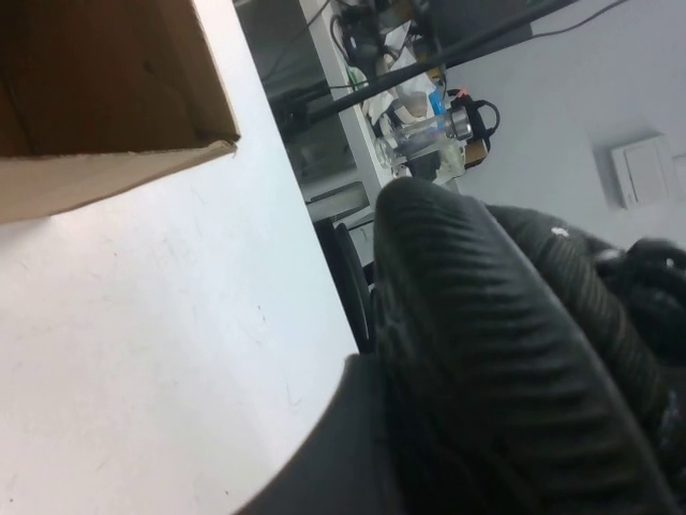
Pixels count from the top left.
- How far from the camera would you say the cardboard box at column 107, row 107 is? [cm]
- 35.9 centimeters
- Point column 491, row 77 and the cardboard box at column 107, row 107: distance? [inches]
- 95.4 inches
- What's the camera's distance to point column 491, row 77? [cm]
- 257.0 centimeters
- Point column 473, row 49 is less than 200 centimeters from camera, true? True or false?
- true
